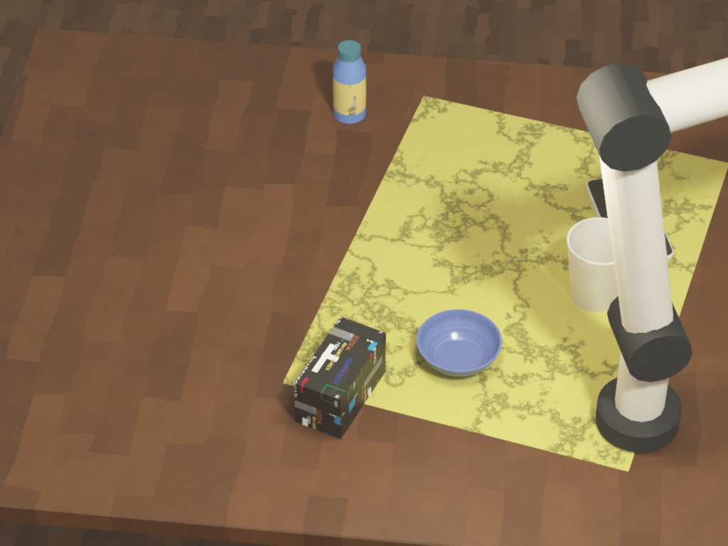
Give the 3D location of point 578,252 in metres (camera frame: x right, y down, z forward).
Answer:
(0.264, -0.026, 2.648)

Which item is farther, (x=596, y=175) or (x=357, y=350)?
(x=596, y=175)

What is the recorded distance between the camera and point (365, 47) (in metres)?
4.05

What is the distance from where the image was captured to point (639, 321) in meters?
2.36

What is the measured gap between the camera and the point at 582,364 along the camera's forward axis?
8.496ft

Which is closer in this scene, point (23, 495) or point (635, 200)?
point (635, 200)

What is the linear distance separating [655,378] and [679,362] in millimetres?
33

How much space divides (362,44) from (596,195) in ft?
4.44

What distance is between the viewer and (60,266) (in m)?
2.71

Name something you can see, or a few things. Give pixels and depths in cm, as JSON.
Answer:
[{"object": "cup", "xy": [591, 265], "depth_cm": 257.8}, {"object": "bottle", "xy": [349, 84], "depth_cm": 284.8}]

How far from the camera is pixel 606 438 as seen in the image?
8.195 feet

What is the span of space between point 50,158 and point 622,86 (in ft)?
3.20

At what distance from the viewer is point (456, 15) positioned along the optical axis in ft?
13.52

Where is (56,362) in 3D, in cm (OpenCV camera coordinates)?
(-37.1, 10.9, 259.2)

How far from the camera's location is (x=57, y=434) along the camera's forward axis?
8.244 feet

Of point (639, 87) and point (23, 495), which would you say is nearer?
point (639, 87)

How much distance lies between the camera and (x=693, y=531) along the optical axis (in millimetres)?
2412

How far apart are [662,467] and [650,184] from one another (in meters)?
0.42
